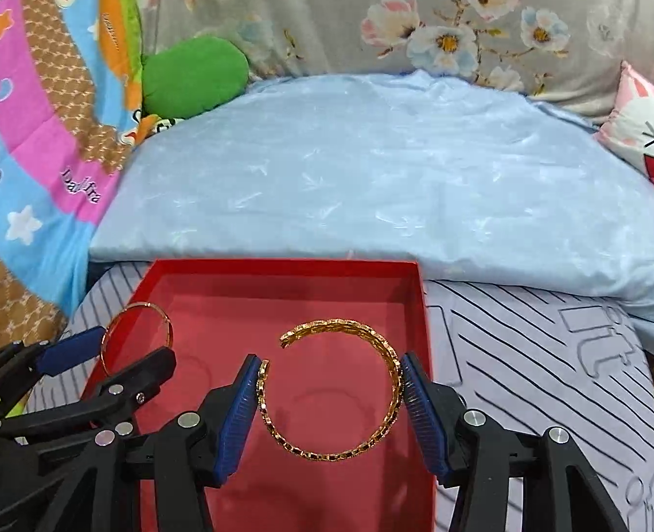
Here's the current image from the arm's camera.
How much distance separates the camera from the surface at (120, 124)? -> 49.4 centimeters
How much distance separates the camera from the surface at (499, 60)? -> 65.8 centimeters
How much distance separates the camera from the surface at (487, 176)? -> 35.2 centimeters
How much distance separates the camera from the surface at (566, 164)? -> 40.9 centimeters
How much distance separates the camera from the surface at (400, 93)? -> 66.3 centimeters
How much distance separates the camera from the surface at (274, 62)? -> 81.2 centimeters
